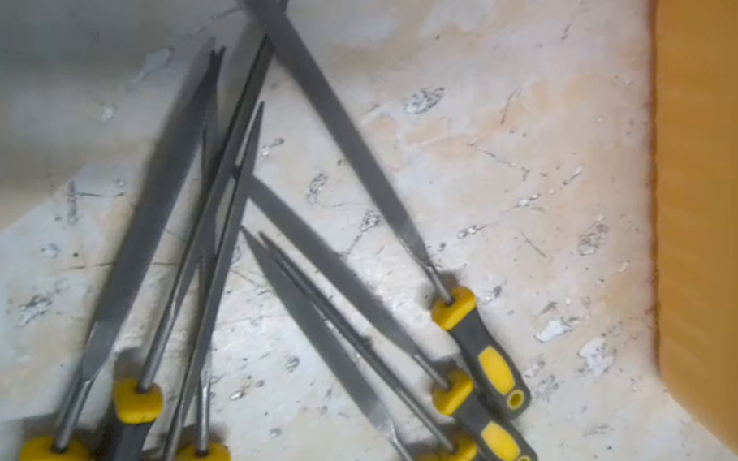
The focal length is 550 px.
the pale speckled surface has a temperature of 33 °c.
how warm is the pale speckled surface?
it's at 33 °c.
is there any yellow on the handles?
yes, there is
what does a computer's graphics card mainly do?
it renders the images and video that get shown on the screen.
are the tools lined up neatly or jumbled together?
they're jumbled together, with some crossing over each other.
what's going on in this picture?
several metal files with black and yellow handles are lying on a pale, speckled surface, with something orange along the right side.
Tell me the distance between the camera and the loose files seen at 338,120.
17.0 centimetres
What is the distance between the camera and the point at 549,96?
19.5 centimetres
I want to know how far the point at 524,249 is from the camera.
21.3 centimetres
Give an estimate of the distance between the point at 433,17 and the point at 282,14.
5.0 centimetres
